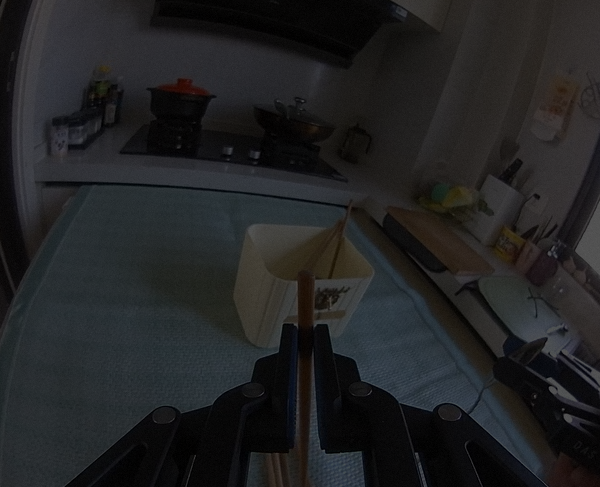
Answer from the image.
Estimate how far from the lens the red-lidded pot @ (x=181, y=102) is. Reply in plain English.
Looking through the camera, the red-lidded pot @ (x=181, y=102) is about 77.8 cm away.

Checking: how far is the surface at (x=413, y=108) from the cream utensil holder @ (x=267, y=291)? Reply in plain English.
In the real scene, the surface at (x=413, y=108) and the cream utensil holder @ (x=267, y=291) are separated by 104.4 cm, point to point.

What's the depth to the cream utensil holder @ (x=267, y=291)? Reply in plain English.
From the viewpoint of this photo, the cream utensil holder @ (x=267, y=291) is 32.8 cm away.

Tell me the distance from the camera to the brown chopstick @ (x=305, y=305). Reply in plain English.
The camera sees the brown chopstick @ (x=305, y=305) at a depth of 12.9 cm.

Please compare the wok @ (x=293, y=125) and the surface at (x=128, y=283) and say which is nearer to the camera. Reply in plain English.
For the wok @ (x=293, y=125) versus the surface at (x=128, y=283), closer to the camera is the surface at (x=128, y=283).

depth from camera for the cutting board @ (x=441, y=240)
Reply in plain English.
Looking through the camera, the cutting board @ (x=441, y=240) is about 72.3 cm away.

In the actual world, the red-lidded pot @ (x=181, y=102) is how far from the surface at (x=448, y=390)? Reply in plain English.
The straight-line distance between the red-lidded pot @ (x=181, y=102) and the surface at (x=448, y=390) is 100.0 cm.

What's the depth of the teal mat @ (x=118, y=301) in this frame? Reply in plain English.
The range from the camera to the teal mat @ (x=118, y=301) is 35.2 cm.

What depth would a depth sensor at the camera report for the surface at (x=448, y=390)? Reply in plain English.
Measured from the camera, the surface at (x=448, y=390) is 38.3 cm away.

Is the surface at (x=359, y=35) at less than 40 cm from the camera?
No

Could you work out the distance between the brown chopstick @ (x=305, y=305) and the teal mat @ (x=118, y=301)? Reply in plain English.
The distance from the brown chopstick @ (x=305, y=305) to the teal mat @ (x=118, y=301) is 35.0 cm.

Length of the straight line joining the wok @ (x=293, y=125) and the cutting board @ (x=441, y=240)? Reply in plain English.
The estimated distance from the cutting board @ (x=441, y=240) to the wok @ (x=293, y=125) is 57.8 cm.

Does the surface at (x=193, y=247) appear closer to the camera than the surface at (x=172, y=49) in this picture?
Yes

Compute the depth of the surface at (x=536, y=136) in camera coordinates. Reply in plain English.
The z-distance from the camera to the surface at (x=536, y=136) is 79.2 cm.

